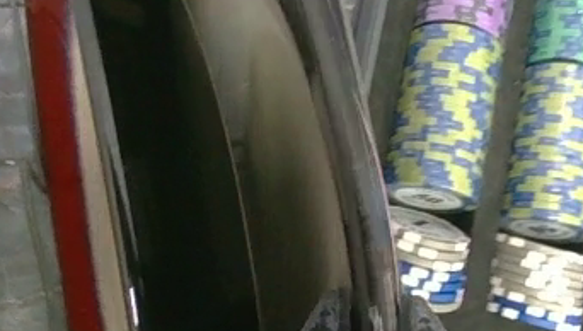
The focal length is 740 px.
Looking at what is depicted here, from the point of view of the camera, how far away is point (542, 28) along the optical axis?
0.30 meters

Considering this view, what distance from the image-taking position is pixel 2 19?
32.2 centimetres

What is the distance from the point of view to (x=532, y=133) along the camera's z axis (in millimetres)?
287

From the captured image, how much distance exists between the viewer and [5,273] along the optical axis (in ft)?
0.98

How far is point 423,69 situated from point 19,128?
16.3cm

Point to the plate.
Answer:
(253, 84)

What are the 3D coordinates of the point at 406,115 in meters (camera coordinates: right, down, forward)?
(0.044, -0.019, 0.277)

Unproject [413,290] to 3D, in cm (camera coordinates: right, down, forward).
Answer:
(4.4, 4.5, 25.8)

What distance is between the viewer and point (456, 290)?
266mm

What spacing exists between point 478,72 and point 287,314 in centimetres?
17.6

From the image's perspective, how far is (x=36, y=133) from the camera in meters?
0.30

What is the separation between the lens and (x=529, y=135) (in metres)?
0.29

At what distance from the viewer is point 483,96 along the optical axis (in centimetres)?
28.0

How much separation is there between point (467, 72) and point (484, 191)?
4.7 cm
